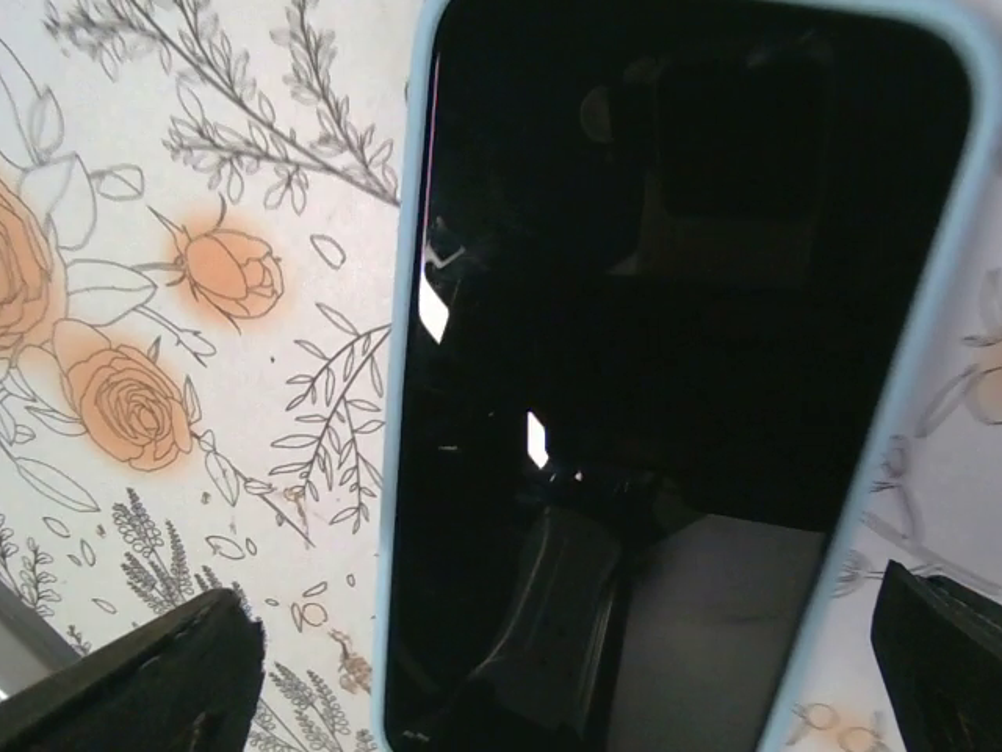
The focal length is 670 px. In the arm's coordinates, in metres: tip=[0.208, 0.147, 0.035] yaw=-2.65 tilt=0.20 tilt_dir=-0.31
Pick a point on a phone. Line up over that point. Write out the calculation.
Phone: at (699, 165)
Where the gripper would land: (601, 534)
Offset right in the picture ~ 0.015 m
Offset up in the picture ~ 0.061 m
Picture right, in the arm's axes = (cos(yaw), sin(yaw)) = (cos(-2.65), sin(-2.65)) = (-0.882, -0.472)
Picture up, in the arm's axes = (-sin(yaw), cos(yaw)) = (0.472, -0.882)
Move = offset right * picture right + offset up * picture up = 0.015 * (-0.882, -0.472) + 0.061 * (0.472, -0.882) = (0.016, -0.061) m
New position = tip + move = (0.208, 0.147) + (0.016, -0.061) = (0.224, 0.086) m
Distance to move = sqrt(0.016**2 + (-0.061)**2) = 0.063 m
Lined up before moving (within 0.02 m)? 0.063 >= 0.02, so no
